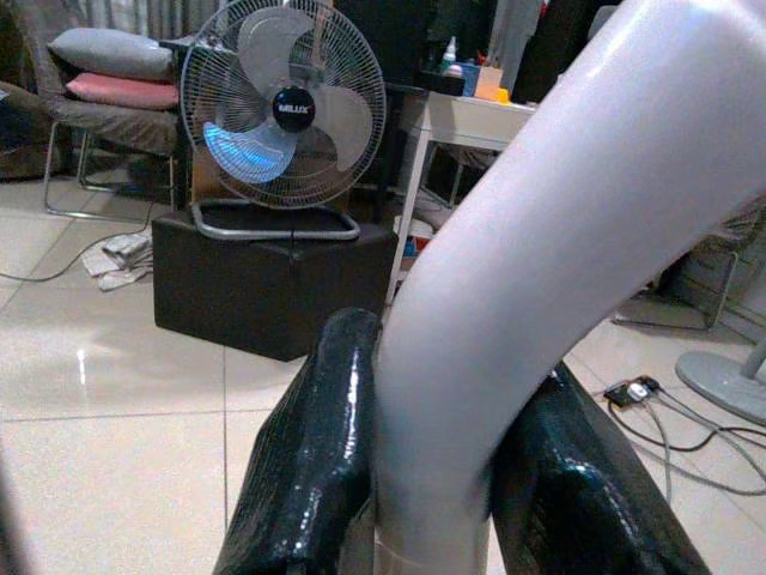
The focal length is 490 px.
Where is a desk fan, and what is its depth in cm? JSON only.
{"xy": [283, 90], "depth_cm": 98.2}
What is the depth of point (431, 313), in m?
0.062
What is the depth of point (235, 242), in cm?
105.9
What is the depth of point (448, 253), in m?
0.061
